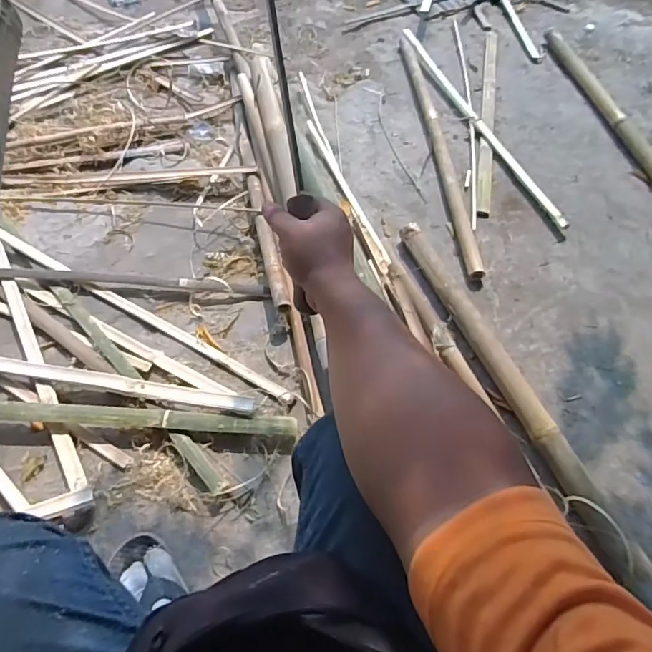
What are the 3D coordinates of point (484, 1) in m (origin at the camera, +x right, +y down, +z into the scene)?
(0.574, -1.188, 1.766)

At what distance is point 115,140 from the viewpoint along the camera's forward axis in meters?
1.25

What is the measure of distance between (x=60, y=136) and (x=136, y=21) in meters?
0.64

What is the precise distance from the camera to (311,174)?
3.825ft

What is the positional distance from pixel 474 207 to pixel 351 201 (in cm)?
30.1

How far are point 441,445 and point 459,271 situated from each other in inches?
31.50

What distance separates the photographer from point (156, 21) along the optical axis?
1629mm

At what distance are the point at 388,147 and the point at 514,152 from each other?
34.1cm

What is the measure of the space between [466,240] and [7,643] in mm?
1032

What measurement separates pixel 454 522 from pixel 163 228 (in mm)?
984

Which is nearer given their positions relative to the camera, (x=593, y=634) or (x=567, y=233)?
(x=593, y=634)

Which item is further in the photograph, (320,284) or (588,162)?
(588,162)

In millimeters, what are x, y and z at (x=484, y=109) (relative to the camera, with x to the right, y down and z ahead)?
(454, -630, 1422)

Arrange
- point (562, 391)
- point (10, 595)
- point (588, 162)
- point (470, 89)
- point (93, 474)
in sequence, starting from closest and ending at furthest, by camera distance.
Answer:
point (10, 595)
point (93, 474)
point (562, 391)
point (588, 162)
point (470, 89)

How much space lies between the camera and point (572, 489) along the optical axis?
0.87 m

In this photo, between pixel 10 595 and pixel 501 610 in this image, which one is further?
pixel 10 595

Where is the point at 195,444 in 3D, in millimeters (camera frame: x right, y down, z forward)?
(-230, 203, 875)

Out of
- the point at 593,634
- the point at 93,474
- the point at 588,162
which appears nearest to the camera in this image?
the point at 593,634

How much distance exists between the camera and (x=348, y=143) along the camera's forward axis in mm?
1317

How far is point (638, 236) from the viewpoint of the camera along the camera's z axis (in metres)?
1.21

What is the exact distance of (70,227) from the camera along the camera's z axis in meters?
1.13

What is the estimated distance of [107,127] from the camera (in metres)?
1.25

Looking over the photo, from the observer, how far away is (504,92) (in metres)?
1.48
